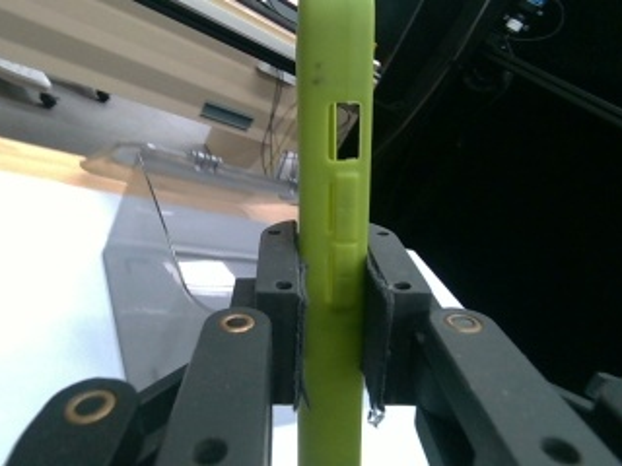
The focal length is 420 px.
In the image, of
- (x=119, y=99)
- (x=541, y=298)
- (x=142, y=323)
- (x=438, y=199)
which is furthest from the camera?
(x=119, y=99)

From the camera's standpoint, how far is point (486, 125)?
1.490 meters

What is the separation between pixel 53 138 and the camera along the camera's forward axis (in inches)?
60.61

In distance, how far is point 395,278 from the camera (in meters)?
0.083

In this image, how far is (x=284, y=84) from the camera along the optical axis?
157.1 cm

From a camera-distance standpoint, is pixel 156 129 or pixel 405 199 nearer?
pixel 405 199

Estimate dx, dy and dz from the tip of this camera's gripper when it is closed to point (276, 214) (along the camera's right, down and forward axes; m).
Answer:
(-0.037, -0.026, 0.318)

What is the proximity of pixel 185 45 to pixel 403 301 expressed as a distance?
1.452 metres

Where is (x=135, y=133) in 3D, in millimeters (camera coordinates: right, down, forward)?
(-821, -467, 1911)

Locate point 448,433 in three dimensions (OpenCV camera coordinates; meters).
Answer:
(0.023, 0.033, 0.071)

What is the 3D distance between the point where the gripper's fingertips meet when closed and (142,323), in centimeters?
17.5

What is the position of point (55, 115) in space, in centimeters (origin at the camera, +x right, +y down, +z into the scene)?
(-106.4, -49.0, 167.8)

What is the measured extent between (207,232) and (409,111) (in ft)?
4.007

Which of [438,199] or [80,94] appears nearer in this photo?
[438,199]

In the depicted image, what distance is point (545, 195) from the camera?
130.1 centimetres

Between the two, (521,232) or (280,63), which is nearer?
(280,63)

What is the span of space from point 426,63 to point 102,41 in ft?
3.393

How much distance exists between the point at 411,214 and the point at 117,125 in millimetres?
1372

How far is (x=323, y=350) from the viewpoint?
0.095 meters

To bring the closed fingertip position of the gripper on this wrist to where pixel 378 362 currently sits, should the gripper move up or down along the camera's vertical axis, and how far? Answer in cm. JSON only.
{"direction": "down", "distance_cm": 1.8}

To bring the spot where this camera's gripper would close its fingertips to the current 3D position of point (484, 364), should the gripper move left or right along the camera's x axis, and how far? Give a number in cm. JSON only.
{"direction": "right", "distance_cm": 2.4}

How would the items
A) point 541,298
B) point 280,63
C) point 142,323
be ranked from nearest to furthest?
point 142,323 < point 280,63 < point 541,298

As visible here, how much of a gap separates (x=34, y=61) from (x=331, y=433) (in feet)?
4.802

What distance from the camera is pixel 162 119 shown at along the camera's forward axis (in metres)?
2.207

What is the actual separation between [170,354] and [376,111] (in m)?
1.379

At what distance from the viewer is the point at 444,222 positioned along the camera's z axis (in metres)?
1.591

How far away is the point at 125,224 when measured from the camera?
0.298m
